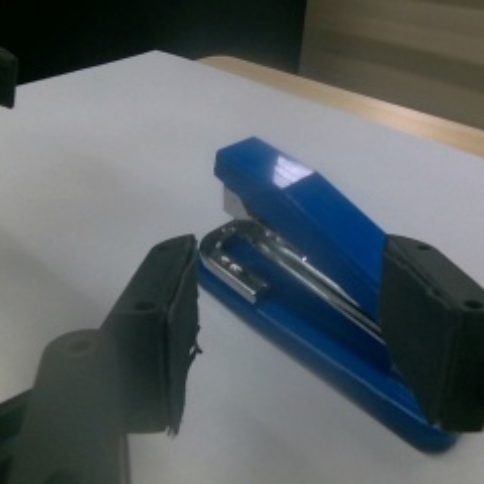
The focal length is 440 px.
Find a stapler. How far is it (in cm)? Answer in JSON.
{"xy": [291, 257], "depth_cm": 18.2}
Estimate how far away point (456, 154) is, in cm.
31.0
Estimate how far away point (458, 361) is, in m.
0.068
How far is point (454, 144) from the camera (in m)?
0.371
